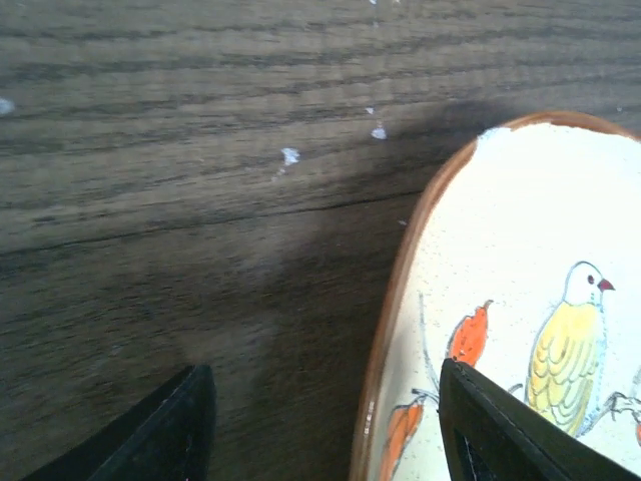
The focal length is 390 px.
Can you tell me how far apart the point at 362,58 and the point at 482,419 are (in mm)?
112

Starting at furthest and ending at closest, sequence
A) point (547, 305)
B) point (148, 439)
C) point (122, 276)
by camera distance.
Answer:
point (547, 305), point (122, 276), point (148, 439)

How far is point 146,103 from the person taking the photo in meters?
0.100

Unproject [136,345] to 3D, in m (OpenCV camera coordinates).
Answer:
(-0.045, 0.024, 0.094)

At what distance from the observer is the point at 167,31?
0.104 meters

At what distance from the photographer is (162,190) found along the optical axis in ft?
0.328

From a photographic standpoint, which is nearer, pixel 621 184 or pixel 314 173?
pixel 314 173

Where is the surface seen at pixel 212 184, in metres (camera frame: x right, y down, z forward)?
(-0.030, -0.016, 0.105)

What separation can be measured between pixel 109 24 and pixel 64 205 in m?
0.048

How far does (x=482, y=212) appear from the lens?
12.6 cm

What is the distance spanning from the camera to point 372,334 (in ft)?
0.396

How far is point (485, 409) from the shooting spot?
0.068 meters

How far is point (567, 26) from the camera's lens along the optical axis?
0.587ft

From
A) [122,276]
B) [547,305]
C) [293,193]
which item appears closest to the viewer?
[122,276]

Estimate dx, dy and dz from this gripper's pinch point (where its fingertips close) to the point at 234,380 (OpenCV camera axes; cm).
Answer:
(-2.4, 0.1, 0.8)

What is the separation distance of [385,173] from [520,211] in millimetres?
49

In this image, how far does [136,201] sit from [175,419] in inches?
2.10

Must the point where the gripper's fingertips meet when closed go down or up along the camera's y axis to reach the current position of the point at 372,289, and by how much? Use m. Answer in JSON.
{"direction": "up", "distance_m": 0.021}

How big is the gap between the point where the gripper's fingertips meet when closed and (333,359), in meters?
0.020

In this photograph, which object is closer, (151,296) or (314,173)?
(151,296)

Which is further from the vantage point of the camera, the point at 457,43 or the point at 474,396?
the point at 457,43

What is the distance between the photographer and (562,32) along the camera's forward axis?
177 mm

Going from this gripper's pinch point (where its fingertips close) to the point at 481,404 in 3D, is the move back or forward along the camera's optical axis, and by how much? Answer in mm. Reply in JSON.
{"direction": "back", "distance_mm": 25}

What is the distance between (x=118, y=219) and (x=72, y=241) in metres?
0.011

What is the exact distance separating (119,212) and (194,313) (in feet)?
0.101

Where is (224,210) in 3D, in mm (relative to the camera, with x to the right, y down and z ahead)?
(-27, -9, 106)

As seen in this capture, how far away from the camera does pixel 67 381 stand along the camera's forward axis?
0.287ft
